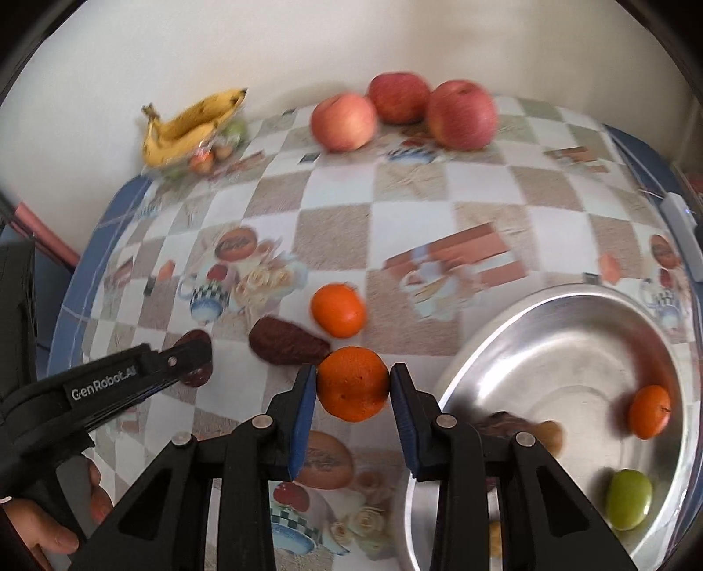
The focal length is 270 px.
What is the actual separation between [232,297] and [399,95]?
263 mm

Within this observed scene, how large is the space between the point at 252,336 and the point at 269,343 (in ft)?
0.045

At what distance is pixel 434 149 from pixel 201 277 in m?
0.258

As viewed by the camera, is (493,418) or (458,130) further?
(458,130)

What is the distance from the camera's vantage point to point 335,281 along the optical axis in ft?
0.628

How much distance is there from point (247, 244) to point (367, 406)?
0.602ft

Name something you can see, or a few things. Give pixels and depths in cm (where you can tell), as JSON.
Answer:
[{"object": "green fruit", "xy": [629, 499]}, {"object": "orange tangerine", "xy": [353, 383], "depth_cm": 10.6}, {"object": "metal bowl", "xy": [548, 333], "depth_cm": 13.3}]

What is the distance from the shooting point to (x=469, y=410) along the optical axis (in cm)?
13.3

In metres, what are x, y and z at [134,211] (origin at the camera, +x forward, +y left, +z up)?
(0.359, 0.399, 0.168)

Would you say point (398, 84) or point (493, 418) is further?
point (398, 84)

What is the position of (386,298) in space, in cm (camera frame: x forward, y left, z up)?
(17.7, -2.4, 0.2)

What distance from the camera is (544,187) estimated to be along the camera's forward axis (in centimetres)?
17.6

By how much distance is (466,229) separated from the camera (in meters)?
0.178

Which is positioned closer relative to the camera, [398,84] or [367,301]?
[367,301]

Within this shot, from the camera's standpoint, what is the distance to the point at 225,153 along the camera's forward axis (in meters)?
0.311

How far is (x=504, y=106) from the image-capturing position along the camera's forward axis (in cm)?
23.8

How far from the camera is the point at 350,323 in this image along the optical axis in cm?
15.7

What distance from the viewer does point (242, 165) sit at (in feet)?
0.978
